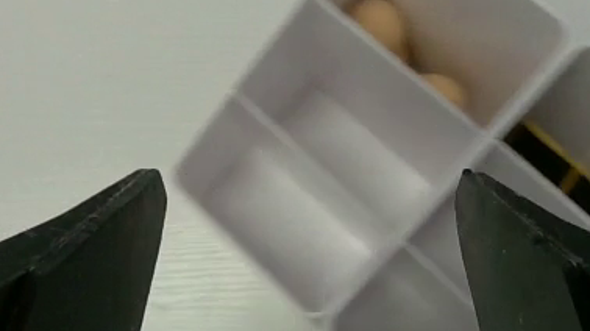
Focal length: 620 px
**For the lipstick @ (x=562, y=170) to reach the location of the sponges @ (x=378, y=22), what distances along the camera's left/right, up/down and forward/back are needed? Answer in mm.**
left by 90 / up by 73 / forward by 4

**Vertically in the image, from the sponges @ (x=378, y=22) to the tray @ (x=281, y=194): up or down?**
down

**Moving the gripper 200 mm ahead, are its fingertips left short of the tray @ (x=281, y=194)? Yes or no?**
No.

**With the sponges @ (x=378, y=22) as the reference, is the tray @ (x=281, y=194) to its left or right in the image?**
left

